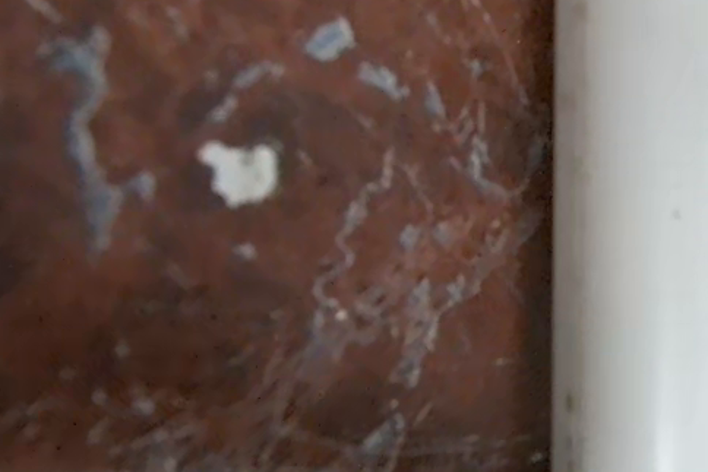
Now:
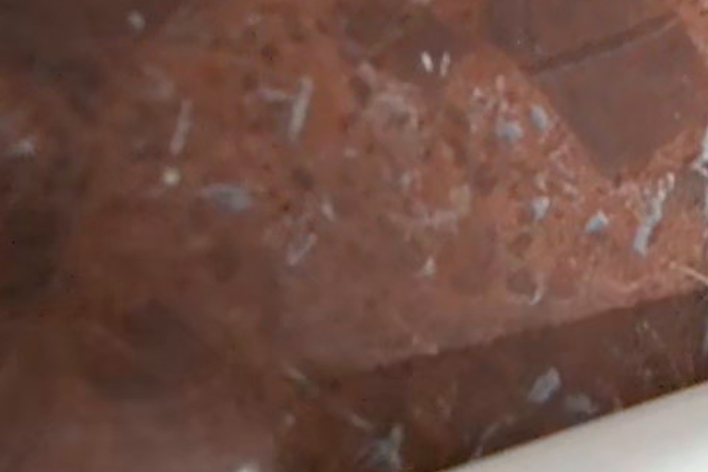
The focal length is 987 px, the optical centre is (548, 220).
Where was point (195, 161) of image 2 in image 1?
out of view
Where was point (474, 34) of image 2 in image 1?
out of view
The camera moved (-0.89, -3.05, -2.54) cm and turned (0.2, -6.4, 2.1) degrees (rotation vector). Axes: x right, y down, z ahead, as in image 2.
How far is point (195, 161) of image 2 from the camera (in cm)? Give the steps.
Same point in image 1: out of view, so can't triangulate
Depth ≈ 8.3 cm
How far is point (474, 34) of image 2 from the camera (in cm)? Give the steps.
Same point in image 1: out of view, so can't triangulate
Depth ≈ 9.9 cm
